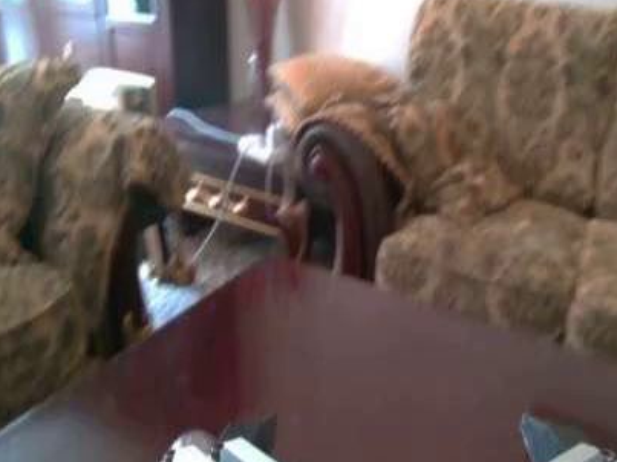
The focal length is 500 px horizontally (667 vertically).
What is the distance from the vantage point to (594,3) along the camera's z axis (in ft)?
6.20

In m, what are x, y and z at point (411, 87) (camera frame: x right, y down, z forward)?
(0.426, -0.438, 2.020)

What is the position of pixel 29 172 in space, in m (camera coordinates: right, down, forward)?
(-0.678, -0.106, 1.319)

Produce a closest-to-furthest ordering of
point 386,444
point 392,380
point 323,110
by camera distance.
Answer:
point 386,444, point 392,380, point 323,110

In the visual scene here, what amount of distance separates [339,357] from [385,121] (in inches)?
35.14

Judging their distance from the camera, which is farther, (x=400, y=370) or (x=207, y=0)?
(x=207, y=0)

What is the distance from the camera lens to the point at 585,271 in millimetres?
1307

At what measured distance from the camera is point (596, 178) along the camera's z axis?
168.2 cm

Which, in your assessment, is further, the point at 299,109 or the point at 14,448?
the point at 299,109

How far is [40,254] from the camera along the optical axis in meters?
1.35

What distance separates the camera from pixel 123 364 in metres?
0.84

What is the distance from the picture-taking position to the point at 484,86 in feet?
6.06

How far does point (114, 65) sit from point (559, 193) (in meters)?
2.29

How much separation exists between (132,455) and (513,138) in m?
1.58

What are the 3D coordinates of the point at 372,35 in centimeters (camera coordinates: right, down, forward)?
(32.3, -71.1, 243.5)

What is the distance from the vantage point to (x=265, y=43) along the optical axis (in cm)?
253.7

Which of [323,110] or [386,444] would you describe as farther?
[323,110]

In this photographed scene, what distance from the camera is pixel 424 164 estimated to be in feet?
5.21

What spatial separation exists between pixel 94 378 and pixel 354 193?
914 mm

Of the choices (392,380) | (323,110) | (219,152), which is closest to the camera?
(392,380)

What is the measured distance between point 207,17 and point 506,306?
6.765 feet

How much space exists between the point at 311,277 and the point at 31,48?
8.977 feet

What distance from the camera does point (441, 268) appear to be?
1.39 m
